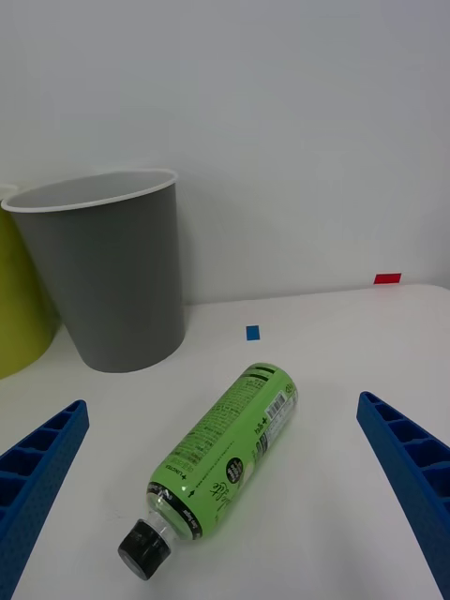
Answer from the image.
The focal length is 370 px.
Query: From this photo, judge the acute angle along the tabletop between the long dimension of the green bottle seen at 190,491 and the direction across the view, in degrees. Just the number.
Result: 56
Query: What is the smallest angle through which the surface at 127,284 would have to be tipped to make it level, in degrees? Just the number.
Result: 84
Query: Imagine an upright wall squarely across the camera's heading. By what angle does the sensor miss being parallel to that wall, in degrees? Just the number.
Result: 28
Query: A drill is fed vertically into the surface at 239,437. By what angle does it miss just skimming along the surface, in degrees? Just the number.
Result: 49
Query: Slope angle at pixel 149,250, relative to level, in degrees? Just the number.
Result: 83
